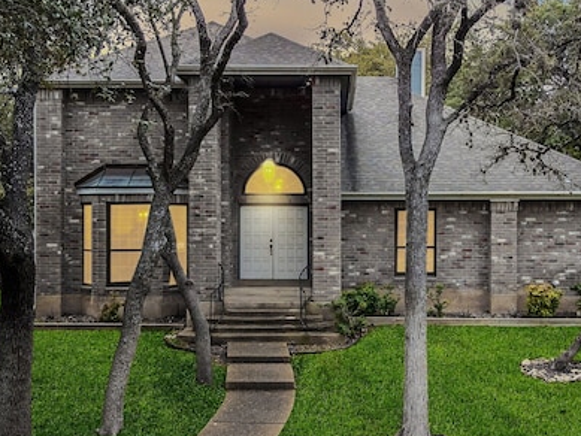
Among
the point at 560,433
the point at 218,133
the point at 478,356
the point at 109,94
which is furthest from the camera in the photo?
the point at 218,133

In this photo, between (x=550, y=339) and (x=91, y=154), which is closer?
(x=550, y=339)

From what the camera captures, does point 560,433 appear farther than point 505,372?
No

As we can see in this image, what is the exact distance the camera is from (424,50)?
20.6 m

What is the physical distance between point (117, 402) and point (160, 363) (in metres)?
3.18

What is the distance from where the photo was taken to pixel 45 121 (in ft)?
48.3

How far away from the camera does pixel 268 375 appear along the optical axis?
969 cm

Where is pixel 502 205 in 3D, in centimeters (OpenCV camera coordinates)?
(532, -32, 1440)

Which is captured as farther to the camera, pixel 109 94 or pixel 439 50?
pixel 109 94

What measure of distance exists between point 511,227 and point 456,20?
26.7 ft

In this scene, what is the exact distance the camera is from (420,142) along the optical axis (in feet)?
54.4

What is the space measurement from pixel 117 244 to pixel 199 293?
288cm

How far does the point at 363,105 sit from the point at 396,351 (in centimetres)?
968

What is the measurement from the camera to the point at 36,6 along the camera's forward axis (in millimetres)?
6691

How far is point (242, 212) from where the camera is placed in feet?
51.9

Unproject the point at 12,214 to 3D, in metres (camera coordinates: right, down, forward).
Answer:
(-3.59, -0.04, 7.84)

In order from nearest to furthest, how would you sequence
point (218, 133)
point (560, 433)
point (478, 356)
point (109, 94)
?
point (560, 433)
point (109, 94)
point (478, 356)
point (218, 133)

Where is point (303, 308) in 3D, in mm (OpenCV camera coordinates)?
(308, 2021, 13017)

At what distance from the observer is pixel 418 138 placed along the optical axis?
658 inches

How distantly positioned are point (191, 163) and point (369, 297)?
22.1 ft

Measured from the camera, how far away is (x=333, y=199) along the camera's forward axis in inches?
528

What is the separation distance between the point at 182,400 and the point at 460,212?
8.93m

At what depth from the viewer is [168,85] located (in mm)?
9089
